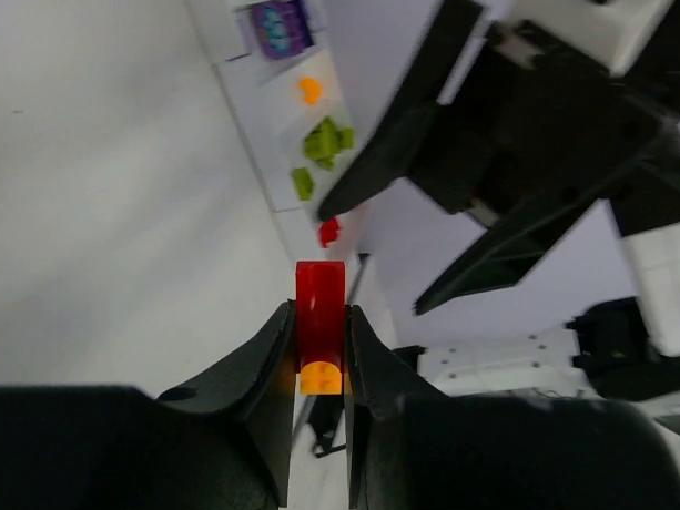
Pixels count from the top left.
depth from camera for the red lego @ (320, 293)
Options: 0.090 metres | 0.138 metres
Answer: 0.138 metres
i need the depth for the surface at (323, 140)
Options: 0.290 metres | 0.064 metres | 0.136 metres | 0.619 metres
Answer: 0.619 metres
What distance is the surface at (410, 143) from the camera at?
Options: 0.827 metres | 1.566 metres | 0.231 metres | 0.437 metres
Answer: 0.231 metres
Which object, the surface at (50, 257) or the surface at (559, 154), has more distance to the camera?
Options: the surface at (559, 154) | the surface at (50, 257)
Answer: the surface at (50, 257)
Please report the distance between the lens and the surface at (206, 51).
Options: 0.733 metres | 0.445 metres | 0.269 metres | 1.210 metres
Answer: 0.445 metres
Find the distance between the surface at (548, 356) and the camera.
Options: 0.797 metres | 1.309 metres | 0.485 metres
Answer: 0.485 metres
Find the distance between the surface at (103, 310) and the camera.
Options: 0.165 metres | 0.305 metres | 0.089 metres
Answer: 0.305 metres
